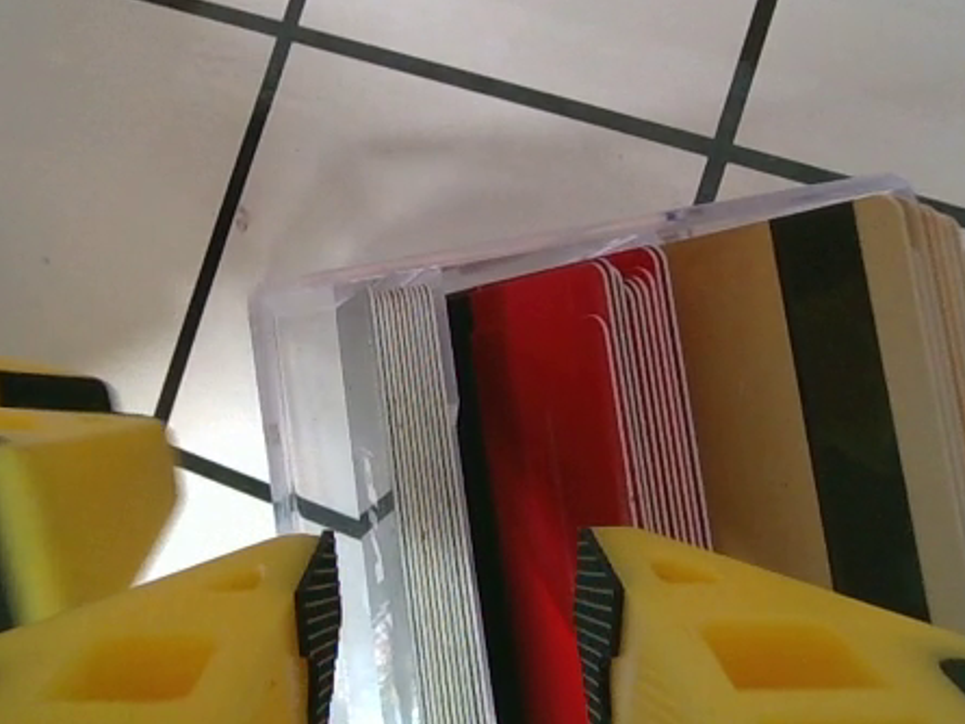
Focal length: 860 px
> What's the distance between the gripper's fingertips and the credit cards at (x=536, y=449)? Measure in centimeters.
3.6 cm
